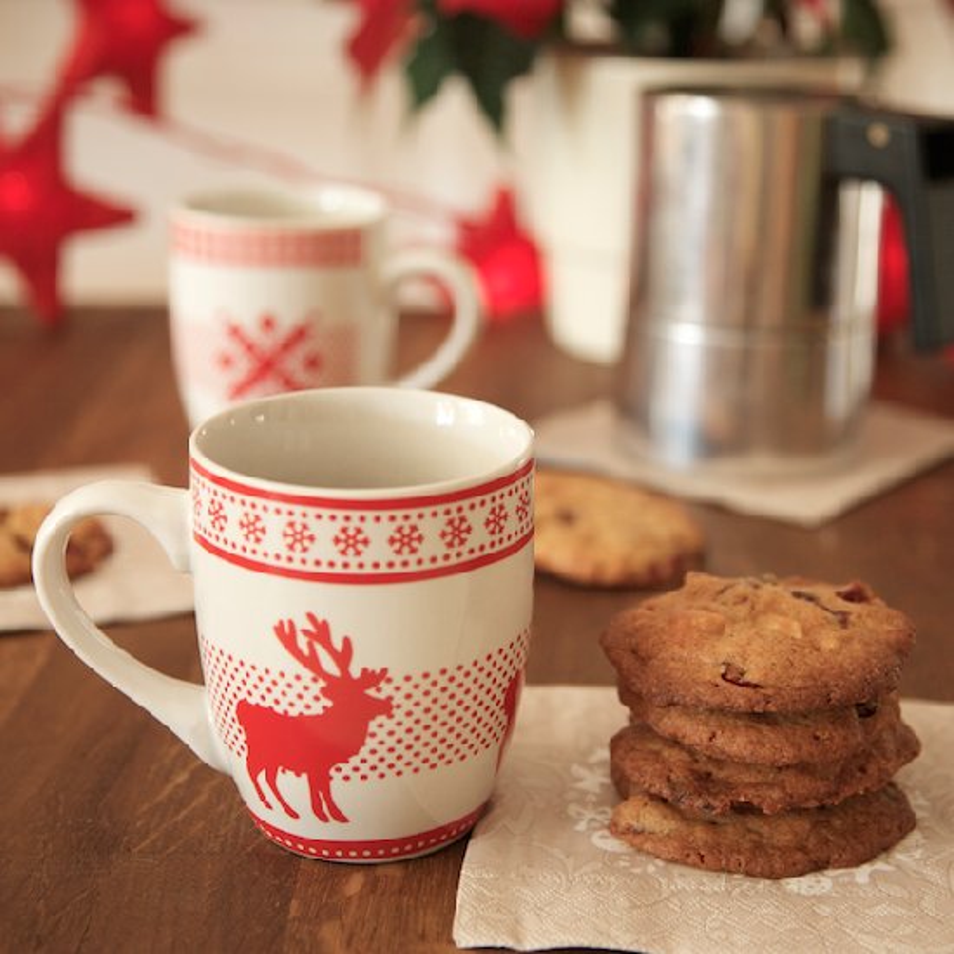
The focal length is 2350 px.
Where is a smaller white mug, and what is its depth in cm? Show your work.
Position in the image: (295, 297)
Edges: (170, 297), (476, 294)
Apparent span = sqrt((476 - 170)^2 + (297 - 294)^2) = 306 px
Real span ≈ 10.5 cm
Depth = focal length * real span / apparent span = 2350 * 10.5 / 306 = 80.6 cm
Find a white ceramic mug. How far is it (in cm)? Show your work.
Position in the image: (339, 609)
Edges: (300, 394), (380, 859)
Apparent span = sqrt((380 - 300)^2 + (859 - 394)^2) = 472 px
Real span ≈ 11.4 cm
Depth = focal length * real span / apparent span = 2350 * 11.4 / 472 = 56.8 cm
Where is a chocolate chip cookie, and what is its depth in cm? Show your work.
Position in the image: (760, 646)
Edges: (604, 646), (913, 642)
Apparent span = sqrt((913 - 604)^2 + (646 - 642)^2) = 309 px
Real span ≈ 7.7 cm
Depth = focal length * real span / apparent span = 2350 * 7.7 / 309 = 58.6 cm
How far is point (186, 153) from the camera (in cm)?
114.7
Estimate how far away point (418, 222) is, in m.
1.168
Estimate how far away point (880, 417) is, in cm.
92.6
